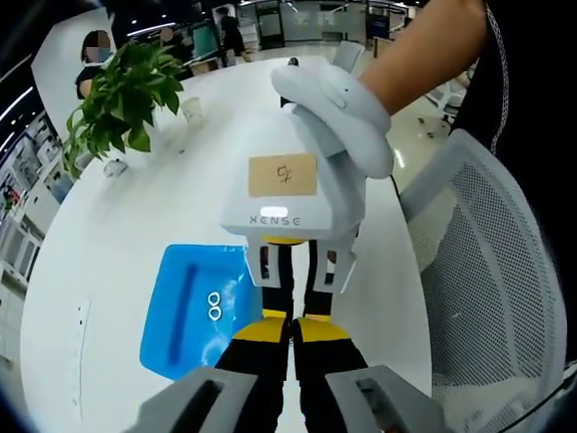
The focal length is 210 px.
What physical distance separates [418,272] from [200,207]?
0.365 m

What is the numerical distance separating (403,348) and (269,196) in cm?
24.1

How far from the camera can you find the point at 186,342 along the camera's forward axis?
21.4cm

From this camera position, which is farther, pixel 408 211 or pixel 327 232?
pixel 408 211

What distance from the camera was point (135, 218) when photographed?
0.368 meters

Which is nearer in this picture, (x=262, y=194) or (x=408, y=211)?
(x=262, y=194)

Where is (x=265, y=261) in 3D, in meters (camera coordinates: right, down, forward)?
(-0.018, 0.035, 0.162)

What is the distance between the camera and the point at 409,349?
18.4cm

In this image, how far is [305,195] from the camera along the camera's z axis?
0.074 m

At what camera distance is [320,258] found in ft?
0.486

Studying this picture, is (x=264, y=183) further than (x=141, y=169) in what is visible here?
No

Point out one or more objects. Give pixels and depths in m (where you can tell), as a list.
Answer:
- mesh chair (487, 283)
- blue container (176, 311): 0.237 m

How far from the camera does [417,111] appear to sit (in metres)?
2.039

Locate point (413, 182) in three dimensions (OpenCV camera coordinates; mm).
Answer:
(201, -55, 297)

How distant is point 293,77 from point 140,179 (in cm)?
55.2

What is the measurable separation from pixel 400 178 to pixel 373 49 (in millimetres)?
4406

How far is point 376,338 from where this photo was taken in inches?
7.92

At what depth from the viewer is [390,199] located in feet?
1.060
